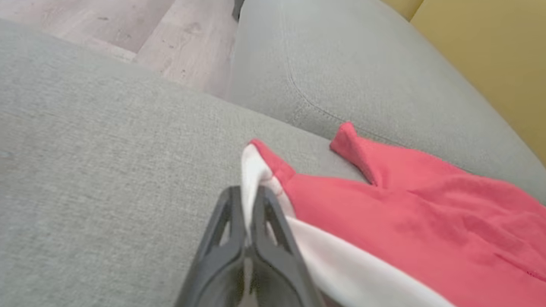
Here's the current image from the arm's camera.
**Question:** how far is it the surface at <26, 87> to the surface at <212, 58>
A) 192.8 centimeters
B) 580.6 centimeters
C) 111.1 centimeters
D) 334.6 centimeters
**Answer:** C

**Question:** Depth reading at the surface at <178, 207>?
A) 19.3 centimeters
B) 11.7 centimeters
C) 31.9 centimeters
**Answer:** A

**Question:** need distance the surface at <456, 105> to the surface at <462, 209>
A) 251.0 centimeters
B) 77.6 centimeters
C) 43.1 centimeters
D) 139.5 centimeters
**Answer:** C

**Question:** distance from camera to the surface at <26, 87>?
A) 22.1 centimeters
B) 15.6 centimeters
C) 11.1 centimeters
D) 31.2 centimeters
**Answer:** A

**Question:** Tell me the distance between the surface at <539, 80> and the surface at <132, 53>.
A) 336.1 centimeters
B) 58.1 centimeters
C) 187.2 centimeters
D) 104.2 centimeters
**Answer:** D

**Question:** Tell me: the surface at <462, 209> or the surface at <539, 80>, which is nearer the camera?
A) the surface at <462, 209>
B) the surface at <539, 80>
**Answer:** A

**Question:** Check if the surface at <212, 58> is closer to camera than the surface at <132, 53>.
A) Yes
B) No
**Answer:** B

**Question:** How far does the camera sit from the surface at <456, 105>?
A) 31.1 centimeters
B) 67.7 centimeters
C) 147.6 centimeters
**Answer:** B

